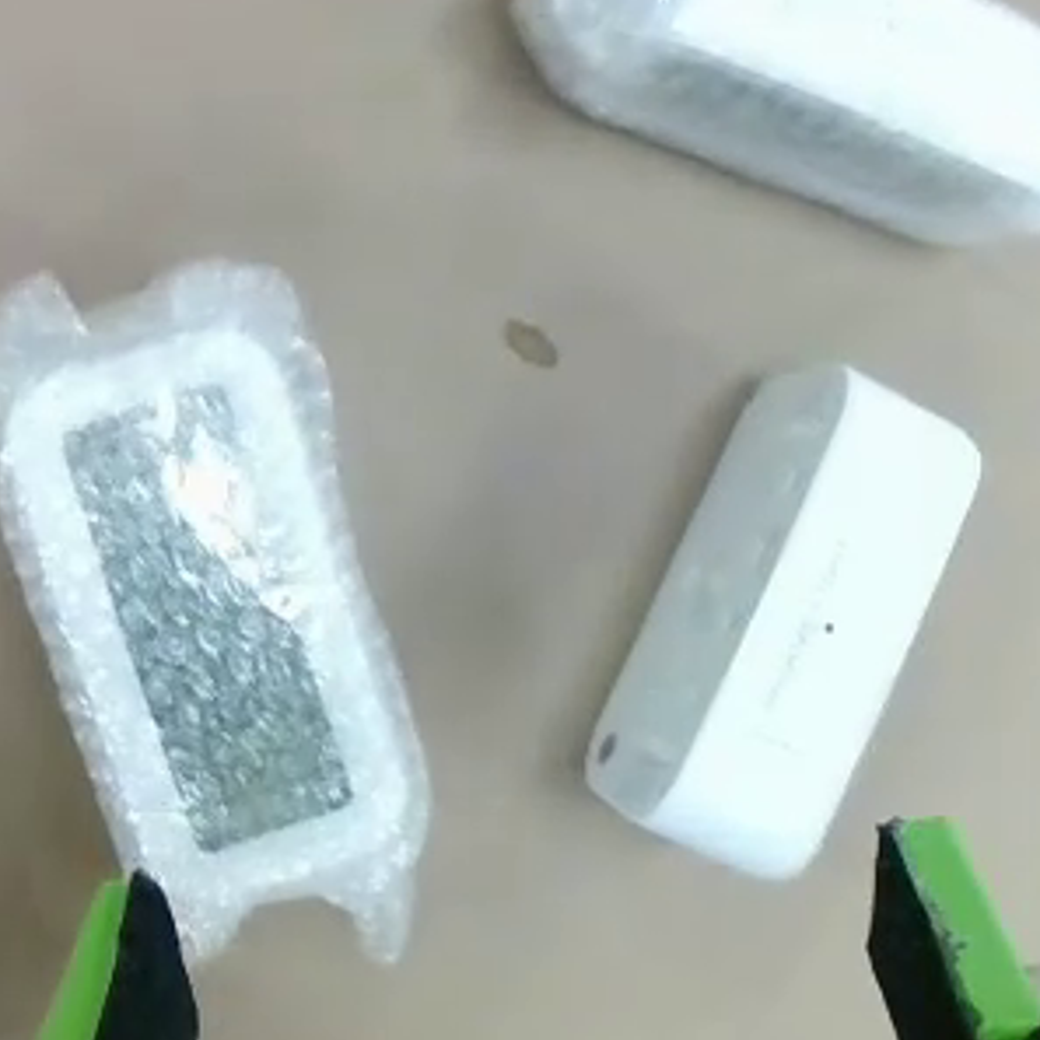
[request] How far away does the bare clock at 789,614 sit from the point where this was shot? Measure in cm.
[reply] Approximately 31.5cm.
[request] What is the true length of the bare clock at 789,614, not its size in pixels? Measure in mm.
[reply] Approximately 133mm.
